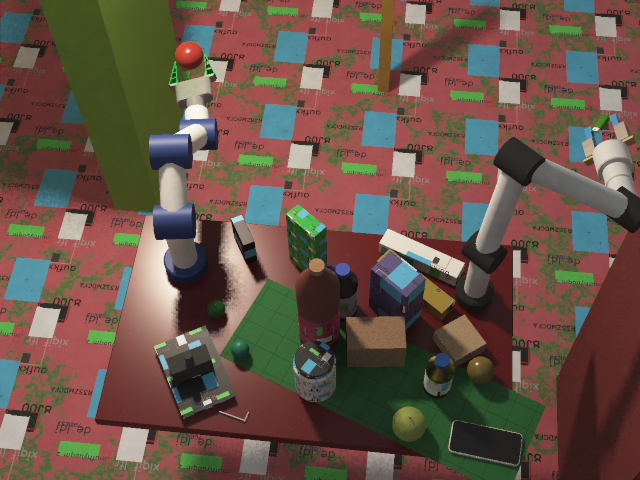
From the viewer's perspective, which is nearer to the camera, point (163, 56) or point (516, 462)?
point (516, 462)

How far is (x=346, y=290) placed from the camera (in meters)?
1.957

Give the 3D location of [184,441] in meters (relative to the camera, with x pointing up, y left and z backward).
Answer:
(-0.574, 0.386, -2.687)

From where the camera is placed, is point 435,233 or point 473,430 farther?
point 435,233

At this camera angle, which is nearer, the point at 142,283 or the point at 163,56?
the point at 142,283

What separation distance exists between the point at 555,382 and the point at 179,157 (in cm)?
140.5

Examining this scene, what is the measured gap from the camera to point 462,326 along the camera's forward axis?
201.2cm

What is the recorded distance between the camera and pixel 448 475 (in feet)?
8.603

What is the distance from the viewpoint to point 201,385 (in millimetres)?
1969

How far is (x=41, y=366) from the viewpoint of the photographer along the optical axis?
110.95 inches

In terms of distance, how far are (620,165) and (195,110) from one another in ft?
3.149

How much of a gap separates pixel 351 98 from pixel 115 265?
101.9 centimetres

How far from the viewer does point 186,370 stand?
194.1 cm

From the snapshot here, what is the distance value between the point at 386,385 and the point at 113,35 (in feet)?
3.838

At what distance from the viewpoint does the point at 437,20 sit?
3535 mm

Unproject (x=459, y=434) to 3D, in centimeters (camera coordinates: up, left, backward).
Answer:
(-39.5, -28.3, -191.6)

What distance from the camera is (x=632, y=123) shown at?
326.2 centimetres
